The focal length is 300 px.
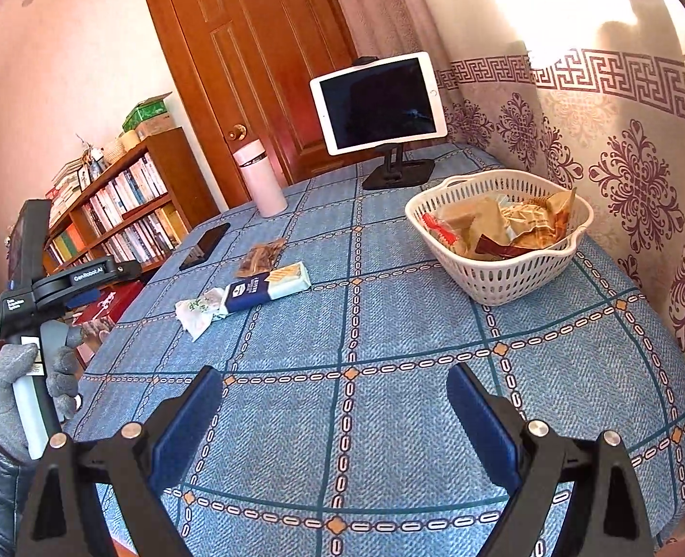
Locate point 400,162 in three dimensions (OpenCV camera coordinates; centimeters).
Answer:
(11.6, -23.2, 55.4)

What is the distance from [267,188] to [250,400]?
0.46 metres

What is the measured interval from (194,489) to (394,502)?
161 mm

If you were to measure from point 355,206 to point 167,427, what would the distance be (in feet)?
1.62

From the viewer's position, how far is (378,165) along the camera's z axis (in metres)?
0.68

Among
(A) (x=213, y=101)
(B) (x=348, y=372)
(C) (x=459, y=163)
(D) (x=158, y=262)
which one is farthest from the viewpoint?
(D) (x=158, y=262)

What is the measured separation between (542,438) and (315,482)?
16.4 cm

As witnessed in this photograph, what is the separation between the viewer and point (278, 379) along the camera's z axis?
259 mm

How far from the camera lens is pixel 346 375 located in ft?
0.79

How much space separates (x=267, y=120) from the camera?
106.1 centimetres

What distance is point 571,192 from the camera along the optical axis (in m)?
0.17

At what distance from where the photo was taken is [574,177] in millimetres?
255

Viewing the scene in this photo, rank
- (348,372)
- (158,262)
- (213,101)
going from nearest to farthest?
(348,372)
(213,101)
(158,262)

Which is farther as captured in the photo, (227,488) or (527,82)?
(527,82)

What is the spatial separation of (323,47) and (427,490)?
1237mm

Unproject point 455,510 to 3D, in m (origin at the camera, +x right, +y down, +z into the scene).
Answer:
(0.068, 0.136, 0.126)

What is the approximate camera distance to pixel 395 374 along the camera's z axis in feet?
0.75

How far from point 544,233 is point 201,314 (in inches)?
15.12

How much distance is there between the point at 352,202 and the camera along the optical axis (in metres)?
0.54

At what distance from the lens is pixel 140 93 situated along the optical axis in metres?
0.96

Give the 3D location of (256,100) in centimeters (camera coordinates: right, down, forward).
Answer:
(-34.1, -72.0, 101.2)

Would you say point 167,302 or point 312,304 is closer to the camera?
point 312,304
